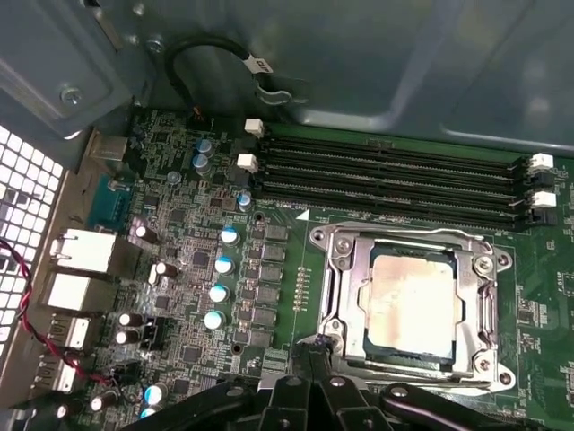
For this image, determine the depth of the cpu @ [411, 298]. Round it.
17cm

The metal socket bracket @ [334, 268] is how far from the camera? Round it.
18cm

What distance is the point at [151, 409] from the camera at? Round it.
16cm

Can you tell how far the point at [350, 64] is from the camera? Round it.
16cm

